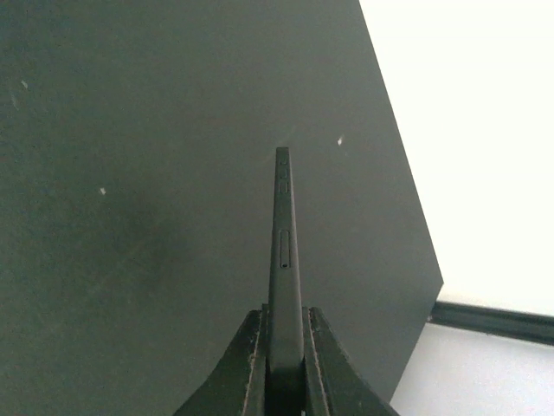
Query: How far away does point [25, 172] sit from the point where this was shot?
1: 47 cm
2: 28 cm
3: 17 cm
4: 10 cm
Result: 3
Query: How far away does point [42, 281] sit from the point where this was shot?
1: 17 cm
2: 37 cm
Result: 1
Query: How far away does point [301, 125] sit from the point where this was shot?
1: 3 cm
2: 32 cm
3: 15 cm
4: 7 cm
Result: 2
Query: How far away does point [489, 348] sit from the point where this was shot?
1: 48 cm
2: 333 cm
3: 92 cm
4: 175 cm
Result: 1
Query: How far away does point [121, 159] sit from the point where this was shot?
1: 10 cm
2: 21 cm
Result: 2
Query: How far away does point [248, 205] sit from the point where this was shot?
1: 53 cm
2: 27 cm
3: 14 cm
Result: 2
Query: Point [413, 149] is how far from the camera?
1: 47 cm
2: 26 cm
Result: 1
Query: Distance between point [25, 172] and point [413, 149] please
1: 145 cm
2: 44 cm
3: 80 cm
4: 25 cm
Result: 2
